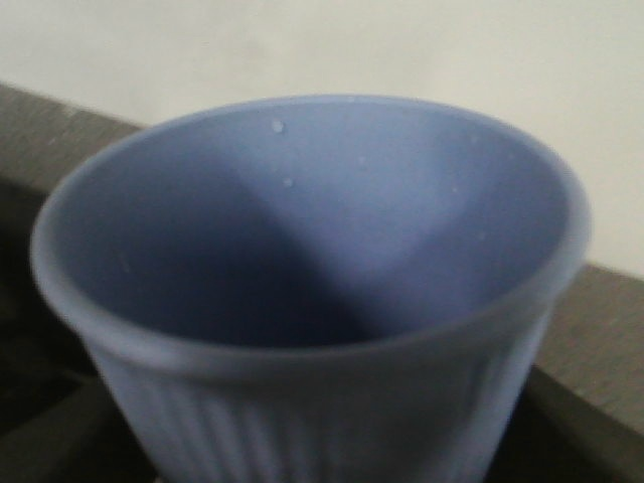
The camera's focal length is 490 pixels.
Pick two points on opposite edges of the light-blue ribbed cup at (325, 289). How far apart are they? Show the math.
Real size ≈ 7.2 cm
Edges: (40, 289), (564, 289)
Size in pixels = 564 − 40 = 524 px
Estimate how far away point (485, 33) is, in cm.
27.7
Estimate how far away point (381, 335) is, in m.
0.132
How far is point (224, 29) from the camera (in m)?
0.327
